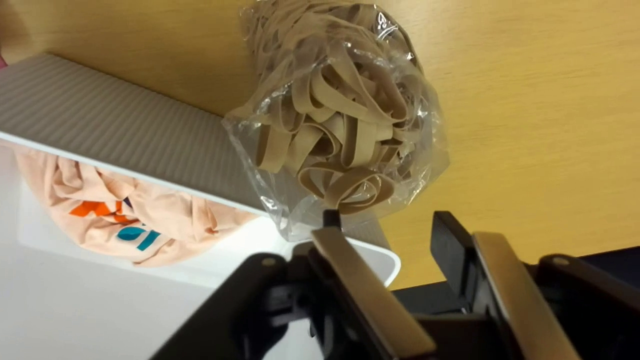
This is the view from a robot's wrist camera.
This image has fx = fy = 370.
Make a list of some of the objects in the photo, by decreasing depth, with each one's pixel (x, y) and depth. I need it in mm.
1. white plastic bin: [60, 299], 452 mm
2. peach fabric cloth: [142, 223], 422 mm
3. bag of rubber bands: [342, 114], 210 mm

